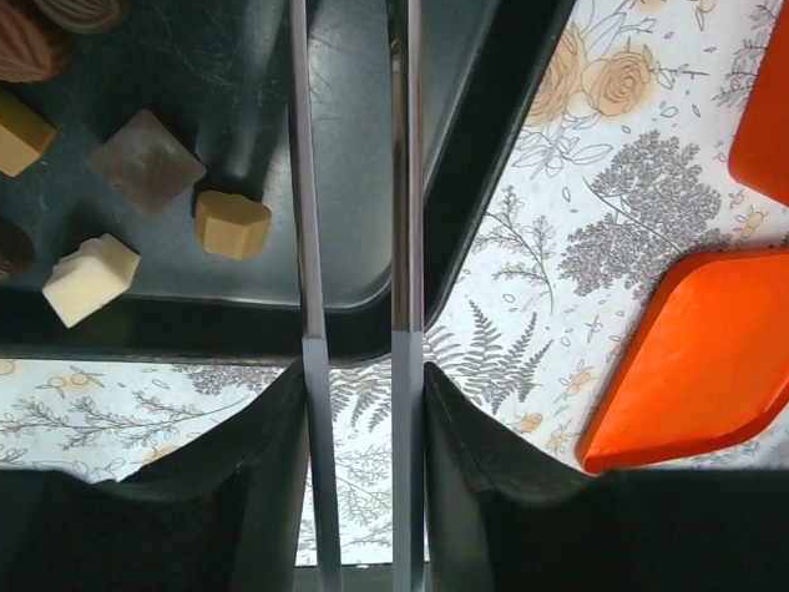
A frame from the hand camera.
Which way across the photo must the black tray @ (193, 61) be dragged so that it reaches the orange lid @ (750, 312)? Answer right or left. right
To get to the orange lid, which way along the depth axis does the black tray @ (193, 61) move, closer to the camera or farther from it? farther
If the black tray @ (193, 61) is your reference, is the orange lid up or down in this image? down
